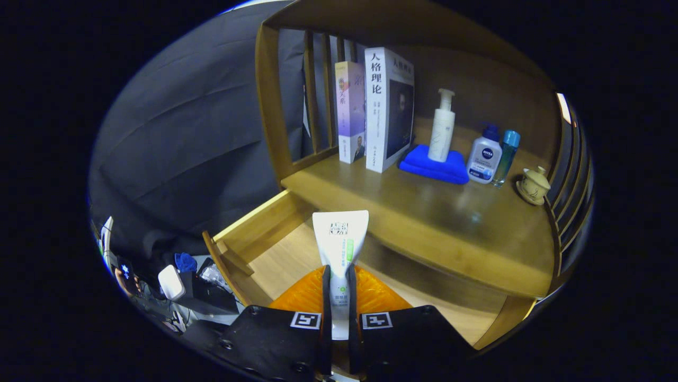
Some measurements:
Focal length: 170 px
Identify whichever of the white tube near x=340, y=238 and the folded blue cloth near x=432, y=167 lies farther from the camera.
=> the folded blue cloth
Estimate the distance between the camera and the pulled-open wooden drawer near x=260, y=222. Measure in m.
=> 0.262 m
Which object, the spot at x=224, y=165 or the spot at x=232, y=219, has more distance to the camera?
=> the spot at x=232, y=219
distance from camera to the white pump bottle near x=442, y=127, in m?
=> 0.272 m
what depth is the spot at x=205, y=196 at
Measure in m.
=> 0.626 m
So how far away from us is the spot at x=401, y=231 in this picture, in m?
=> 0.196 m
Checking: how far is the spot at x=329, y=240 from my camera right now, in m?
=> 0.153 m
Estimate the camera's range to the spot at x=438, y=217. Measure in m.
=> 0.209 m
